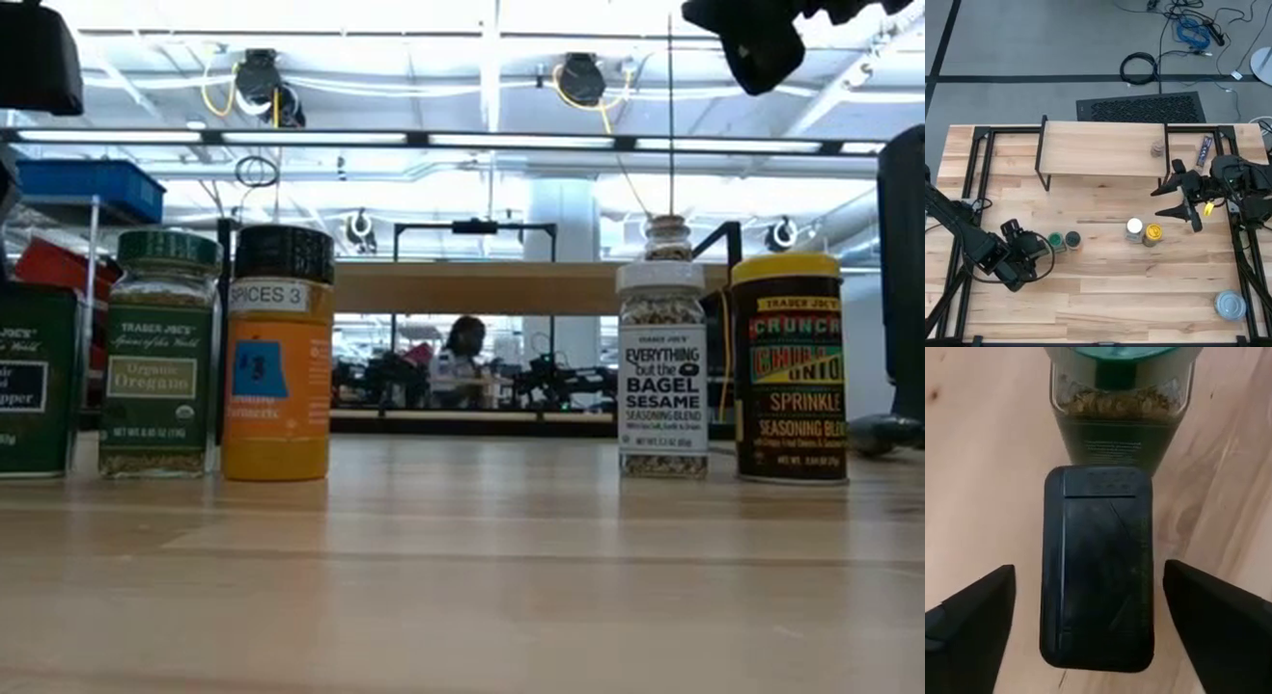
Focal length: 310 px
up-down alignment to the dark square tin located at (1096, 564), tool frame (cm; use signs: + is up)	+1.5
